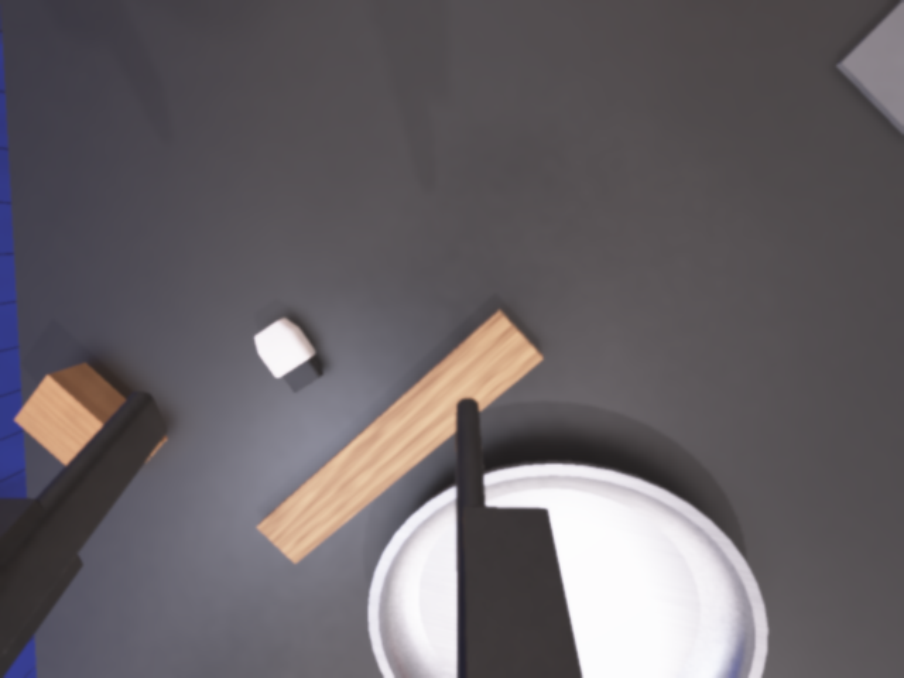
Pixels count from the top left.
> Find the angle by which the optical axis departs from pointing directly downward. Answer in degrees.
16°
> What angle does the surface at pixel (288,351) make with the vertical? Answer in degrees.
89°
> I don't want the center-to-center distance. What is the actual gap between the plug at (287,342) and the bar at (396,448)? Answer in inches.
1 in
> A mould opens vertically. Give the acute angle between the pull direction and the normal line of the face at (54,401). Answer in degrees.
0°
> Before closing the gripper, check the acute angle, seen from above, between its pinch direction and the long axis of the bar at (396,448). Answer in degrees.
45°
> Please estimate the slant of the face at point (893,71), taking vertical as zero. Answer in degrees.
90°
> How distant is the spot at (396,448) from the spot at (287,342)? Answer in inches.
2 in
